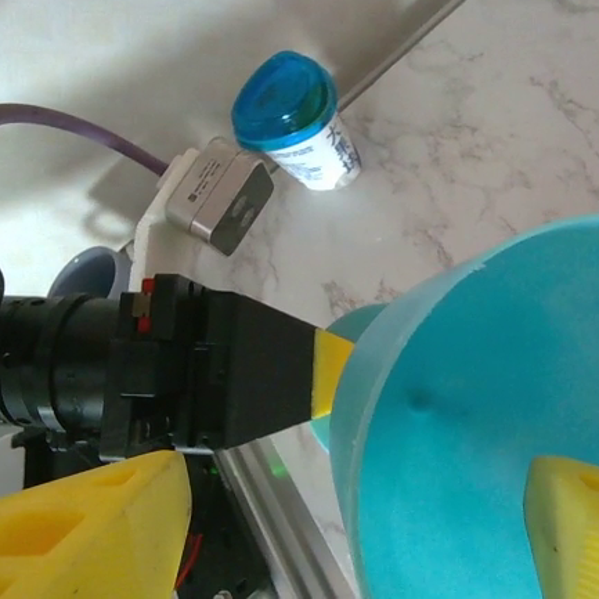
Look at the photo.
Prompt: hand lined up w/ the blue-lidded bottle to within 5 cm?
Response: no

